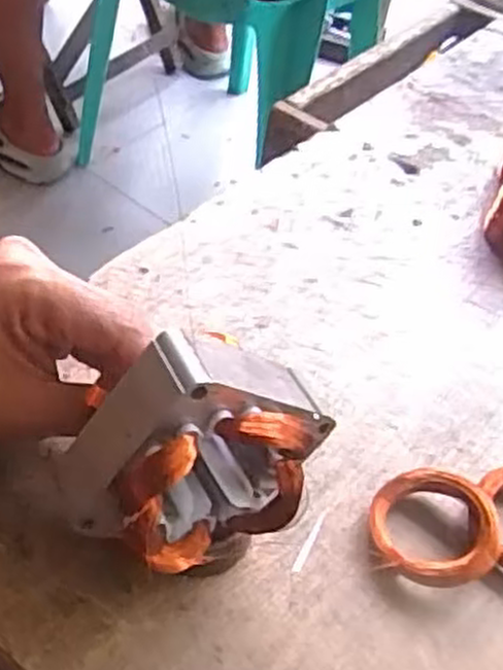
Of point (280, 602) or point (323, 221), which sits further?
point (323, 221)

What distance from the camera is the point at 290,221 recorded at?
1.518ft

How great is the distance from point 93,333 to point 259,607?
0.406 feet

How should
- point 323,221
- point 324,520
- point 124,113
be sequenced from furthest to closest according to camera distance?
point 124,113 > point 323,221 > point 324,520

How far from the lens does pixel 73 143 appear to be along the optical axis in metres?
1.639

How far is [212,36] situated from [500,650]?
1736 millimetres

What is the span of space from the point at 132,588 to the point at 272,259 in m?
0.208

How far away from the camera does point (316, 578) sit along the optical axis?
12.20 inches

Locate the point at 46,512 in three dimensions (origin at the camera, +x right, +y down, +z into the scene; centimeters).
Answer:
(-8.5, 7.3, 31.2)

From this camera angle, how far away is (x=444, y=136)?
1.774ft

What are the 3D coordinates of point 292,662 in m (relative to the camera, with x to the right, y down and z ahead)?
(0.015, 0.123, 0.284)

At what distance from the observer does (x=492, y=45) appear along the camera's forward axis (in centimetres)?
62.7

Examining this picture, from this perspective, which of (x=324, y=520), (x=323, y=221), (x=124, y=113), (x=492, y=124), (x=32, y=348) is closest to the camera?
(x=32, y=348)

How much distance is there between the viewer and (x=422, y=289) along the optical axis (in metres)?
0.435

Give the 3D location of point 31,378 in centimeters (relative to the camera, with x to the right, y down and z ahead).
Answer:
(-8.2, 1.6, 28.7)

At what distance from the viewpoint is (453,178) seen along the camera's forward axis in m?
0.511

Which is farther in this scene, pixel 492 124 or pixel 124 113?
pixel 124 113

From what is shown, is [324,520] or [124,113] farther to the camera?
[124,113]

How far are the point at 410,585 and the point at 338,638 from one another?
3.9cm

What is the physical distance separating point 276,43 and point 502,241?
0.955 meters

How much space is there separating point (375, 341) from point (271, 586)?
0.149 meters

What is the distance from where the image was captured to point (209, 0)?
1198 mm

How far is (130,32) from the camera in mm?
2002
